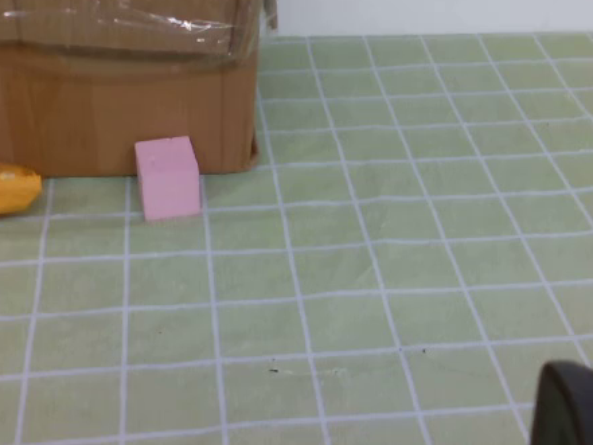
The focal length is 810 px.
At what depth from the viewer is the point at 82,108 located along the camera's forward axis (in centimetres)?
49.2

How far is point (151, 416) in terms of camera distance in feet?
1.343

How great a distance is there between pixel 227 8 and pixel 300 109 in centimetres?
17.0

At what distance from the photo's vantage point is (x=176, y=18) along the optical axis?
45.5cm

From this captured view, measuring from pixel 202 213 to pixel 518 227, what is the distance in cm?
20.5

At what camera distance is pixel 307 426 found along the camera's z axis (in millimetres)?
411

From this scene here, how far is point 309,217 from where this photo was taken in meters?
0.527

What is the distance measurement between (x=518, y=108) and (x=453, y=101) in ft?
0.165

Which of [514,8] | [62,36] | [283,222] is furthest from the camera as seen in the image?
[514,8]

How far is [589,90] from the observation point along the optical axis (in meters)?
0.670

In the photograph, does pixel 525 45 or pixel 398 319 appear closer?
pixel 398 319

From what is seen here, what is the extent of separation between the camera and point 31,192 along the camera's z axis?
0.477 metres

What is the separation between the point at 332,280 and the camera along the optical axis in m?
0.487

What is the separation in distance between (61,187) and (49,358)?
137 mm

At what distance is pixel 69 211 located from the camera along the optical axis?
1.680ft

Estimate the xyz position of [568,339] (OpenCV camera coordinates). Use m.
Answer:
(0.152, 0.066, 0.469)

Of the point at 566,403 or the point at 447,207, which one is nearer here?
the point at 566,403

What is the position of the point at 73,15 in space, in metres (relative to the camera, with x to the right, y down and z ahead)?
(-0.123, -0.114, 0.446)

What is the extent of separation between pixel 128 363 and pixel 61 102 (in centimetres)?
16.6

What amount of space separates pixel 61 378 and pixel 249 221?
157 millimetres

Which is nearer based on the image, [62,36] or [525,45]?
[62,36]

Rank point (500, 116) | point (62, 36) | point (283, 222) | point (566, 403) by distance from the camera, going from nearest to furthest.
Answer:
point (566, 403), point (62, 36), point (283, 222), point (500, 116)

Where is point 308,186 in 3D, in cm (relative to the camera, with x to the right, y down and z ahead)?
(0.8, -2.5, 55.0)
